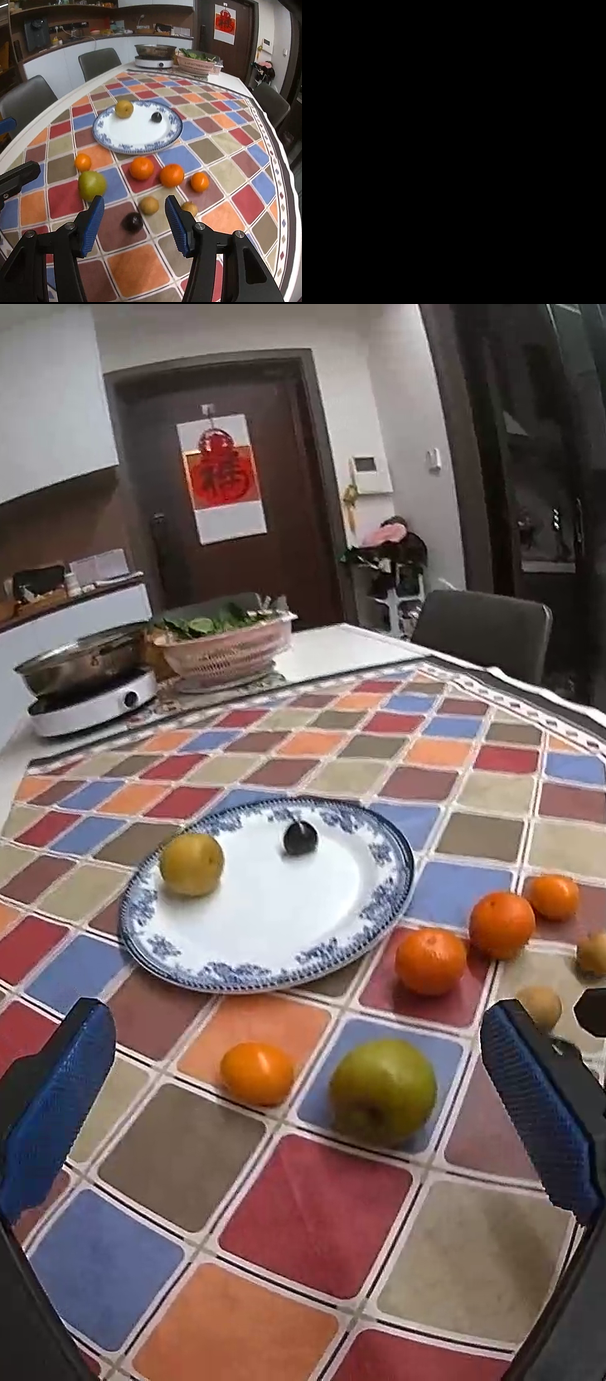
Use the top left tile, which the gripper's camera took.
To grasp the yellow pear located at (124, 108), the gripper must open about 4.8 cm.
As the crow flies, the dark plum located at (156, 116) to the small brown fruit located at (149, 205) is 22.5 cm.
In terms of distance to the camera, between the small brown fruit located at (149, 205) and the blue-rimmed plate located at (132, 148) the larger belongs to the blue-rimmed plate.
